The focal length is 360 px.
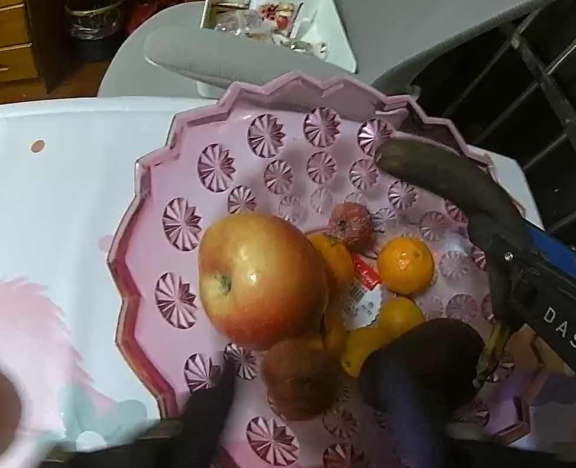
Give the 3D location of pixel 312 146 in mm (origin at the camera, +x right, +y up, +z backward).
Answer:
(17, 61, -249)

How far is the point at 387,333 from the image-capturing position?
0.692ft

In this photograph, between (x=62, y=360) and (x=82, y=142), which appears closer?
(x=62, y=360)

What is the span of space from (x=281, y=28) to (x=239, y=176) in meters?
0.549

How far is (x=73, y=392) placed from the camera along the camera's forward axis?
0.173m

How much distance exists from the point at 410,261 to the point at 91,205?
8.63 inches

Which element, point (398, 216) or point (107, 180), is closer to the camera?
point (107, 180)

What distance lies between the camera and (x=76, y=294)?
0.199 metres

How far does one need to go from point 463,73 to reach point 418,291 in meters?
0.632

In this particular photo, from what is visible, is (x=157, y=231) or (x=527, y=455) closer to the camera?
(x=527, y=455)

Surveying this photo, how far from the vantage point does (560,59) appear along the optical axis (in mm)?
410

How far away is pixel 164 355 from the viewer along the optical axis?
144 mm

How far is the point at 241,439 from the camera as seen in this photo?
0.142 metres

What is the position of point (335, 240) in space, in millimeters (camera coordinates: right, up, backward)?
(28, -4, -217)

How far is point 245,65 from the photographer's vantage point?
29.4cm

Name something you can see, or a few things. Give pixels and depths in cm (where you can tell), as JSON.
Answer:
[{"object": "red apple", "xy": [262, 279], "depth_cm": 15.1}, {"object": "brown wrinkled fruit", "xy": [303, 380]}, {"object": "dark round fruit", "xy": [435, 347], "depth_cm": 16.8}, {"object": "white box", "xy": [264, 9], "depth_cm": 62.9}, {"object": "pink plate", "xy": [146, 199], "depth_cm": 16.9}, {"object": "banana", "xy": [454, 187], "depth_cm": 18.0}]

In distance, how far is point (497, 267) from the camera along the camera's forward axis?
17.6 cm

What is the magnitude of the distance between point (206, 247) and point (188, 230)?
3.3cm
